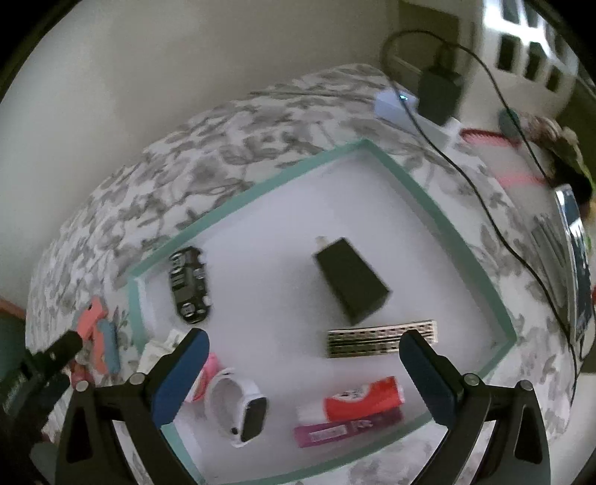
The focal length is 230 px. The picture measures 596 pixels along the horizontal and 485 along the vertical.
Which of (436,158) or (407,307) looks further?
(436,158)

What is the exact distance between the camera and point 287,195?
8.64 inches

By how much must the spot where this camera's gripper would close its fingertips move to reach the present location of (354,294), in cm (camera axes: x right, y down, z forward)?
(3.1, -1.8, 0.8)

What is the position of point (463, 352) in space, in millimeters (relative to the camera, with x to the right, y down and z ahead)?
(130, 72, 141)

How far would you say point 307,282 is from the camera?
18.7 centimetres

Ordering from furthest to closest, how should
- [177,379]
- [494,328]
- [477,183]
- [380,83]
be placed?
[380,83], [477,183], [494,328], [177,379]

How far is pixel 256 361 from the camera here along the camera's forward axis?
0.562 feet

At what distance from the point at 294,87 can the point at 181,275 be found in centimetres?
35.7

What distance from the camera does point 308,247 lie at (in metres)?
0.198

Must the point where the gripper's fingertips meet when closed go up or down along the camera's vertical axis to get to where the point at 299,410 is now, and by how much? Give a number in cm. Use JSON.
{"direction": "down", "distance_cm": 7.6}

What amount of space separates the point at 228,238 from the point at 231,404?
154mm

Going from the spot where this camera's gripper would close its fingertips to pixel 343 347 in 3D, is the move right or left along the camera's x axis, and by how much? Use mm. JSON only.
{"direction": "right", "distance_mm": 28}

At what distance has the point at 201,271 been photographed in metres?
0.200

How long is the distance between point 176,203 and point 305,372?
0.246 metres

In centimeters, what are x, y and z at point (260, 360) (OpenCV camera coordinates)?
(-3.3, 7.8, 17.1)

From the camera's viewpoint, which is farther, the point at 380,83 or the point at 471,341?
the point at 380,83

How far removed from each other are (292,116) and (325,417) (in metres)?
0.347

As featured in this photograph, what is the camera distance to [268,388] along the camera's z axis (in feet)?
0.530

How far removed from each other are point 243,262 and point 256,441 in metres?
0.161

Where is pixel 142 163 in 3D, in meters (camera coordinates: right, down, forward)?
(-0.302, -0.188, 0.329)

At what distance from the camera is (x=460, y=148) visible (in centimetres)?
21.3

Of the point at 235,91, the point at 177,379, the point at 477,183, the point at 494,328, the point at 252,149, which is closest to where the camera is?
the point at 177,379

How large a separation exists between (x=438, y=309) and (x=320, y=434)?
132 millimetres

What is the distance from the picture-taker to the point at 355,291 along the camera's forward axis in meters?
0.137

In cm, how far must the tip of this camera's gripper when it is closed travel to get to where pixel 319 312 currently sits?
5.0

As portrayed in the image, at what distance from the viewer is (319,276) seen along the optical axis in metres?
0.187
